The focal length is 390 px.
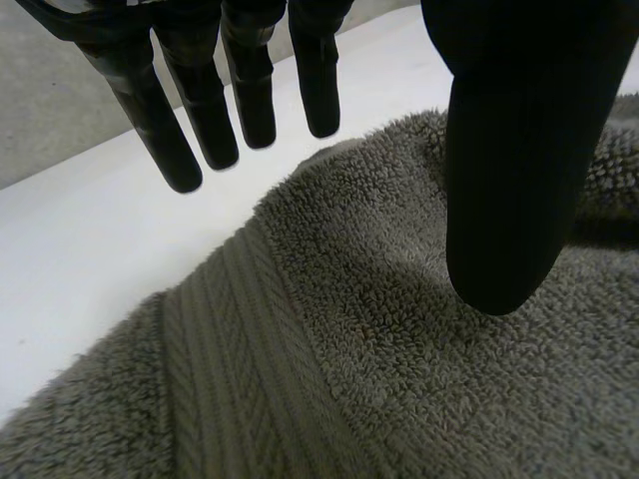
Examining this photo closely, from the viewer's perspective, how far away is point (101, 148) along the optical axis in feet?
1.723

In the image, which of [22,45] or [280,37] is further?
[280,37]

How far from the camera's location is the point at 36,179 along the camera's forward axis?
0.483m

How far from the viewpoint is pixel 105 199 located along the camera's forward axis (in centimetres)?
35.0

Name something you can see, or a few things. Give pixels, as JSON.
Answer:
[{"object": "chevron-woven band", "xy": [240, 369]}]

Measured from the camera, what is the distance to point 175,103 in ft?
1.986

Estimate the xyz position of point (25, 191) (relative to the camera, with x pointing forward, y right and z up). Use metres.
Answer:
(0.454, -0.345, 0.061)

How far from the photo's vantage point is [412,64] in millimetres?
444

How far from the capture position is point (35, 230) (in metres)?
0.338

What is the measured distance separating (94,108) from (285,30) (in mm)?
360

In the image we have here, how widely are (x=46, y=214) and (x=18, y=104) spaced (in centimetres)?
21.6

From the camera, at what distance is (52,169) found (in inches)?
19.88

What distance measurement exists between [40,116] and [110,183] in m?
0.212

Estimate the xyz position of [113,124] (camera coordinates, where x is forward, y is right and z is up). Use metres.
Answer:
(0.557, -0.297, 0.170)

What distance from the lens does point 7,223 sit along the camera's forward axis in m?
0.375

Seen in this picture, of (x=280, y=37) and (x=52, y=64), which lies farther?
(x=280, y=37)

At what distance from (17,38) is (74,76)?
64 millimetres
